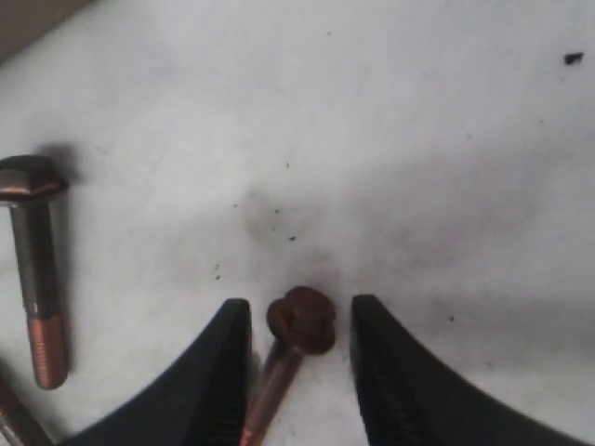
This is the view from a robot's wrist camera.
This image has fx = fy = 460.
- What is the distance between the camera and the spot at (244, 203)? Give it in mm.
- 127 mm
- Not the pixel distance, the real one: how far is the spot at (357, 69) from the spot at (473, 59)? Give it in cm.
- 2.7 cm
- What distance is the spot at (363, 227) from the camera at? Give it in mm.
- 125 mm
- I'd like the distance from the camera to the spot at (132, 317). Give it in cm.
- 14.2 cm
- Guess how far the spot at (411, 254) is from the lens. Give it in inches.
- 4.9 in
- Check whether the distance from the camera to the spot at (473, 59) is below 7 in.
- Yes
